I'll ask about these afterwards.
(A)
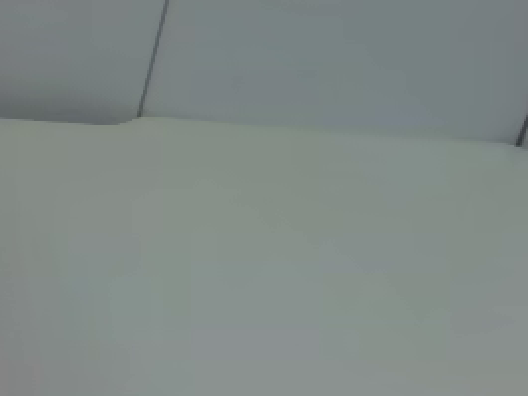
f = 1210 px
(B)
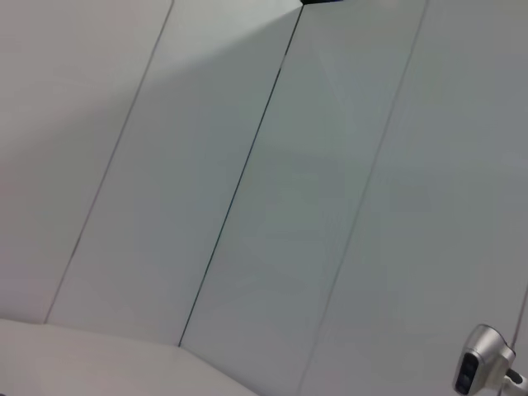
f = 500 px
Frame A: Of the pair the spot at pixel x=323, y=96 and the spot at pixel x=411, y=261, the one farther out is the spot at pixel x=323, y=96.
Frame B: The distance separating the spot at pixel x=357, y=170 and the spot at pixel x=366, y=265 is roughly 9 inches.
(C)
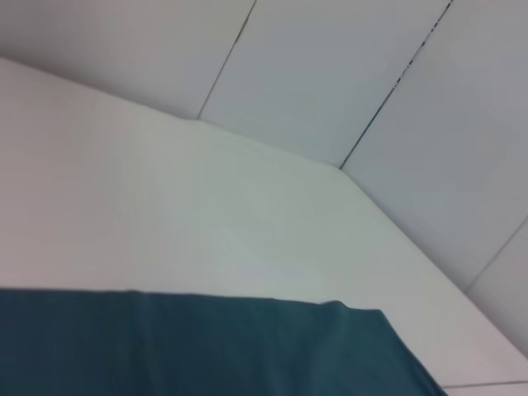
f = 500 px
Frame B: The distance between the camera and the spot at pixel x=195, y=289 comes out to 53 inches.
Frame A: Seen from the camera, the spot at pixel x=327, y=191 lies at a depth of 34 inches.
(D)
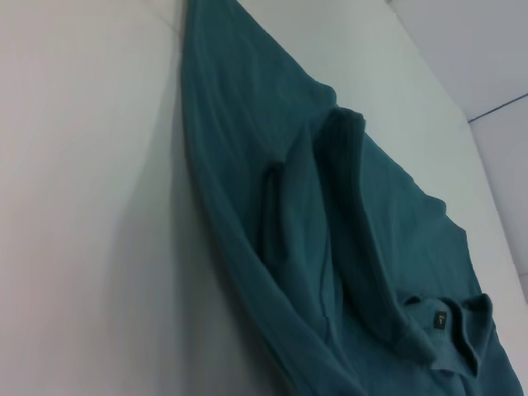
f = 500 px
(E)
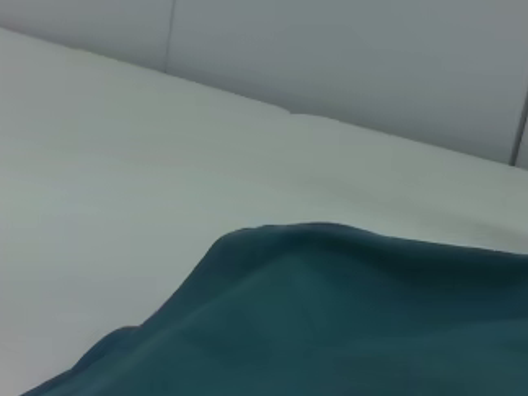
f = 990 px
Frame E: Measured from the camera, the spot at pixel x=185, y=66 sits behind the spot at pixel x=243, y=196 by 16 inches.
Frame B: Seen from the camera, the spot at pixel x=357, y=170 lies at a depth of 48 inches.
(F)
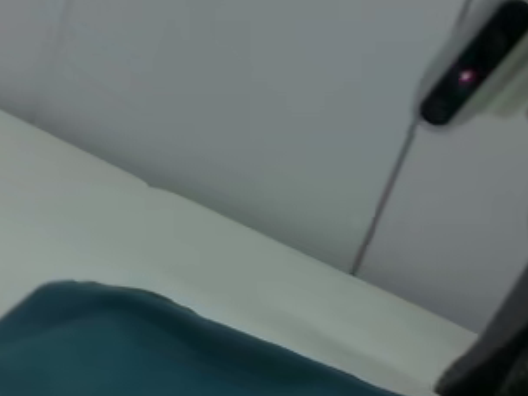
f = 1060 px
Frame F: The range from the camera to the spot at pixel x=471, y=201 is 35 inches.
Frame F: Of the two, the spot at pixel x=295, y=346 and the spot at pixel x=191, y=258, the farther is the spot at pixel x=191, y=258.
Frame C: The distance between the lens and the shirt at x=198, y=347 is 17 inches.
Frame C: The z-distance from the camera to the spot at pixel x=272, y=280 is 23 inches.
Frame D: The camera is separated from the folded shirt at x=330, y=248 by 13 inches.
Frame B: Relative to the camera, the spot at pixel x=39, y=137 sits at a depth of 40 inches.
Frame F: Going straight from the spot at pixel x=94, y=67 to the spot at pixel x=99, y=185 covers 7 inches.
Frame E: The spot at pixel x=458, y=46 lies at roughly 35 inches from the camera.
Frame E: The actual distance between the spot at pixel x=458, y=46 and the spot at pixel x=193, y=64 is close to 11 inches.
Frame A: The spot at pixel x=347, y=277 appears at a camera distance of 30 inches.
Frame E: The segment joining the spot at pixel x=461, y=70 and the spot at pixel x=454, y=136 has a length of 2 inches.
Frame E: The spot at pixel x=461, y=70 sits 36 inches from the camera.
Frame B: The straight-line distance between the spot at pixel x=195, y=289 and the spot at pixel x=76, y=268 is 14 inches.
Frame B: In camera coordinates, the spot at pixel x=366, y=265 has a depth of 44 inches.
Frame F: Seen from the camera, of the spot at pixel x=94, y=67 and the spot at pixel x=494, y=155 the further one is the spot at pixel x=94, y=67.
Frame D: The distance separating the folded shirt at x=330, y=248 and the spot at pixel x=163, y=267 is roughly 5 inches.
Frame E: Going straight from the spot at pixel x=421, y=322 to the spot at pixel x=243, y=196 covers 12 inches.
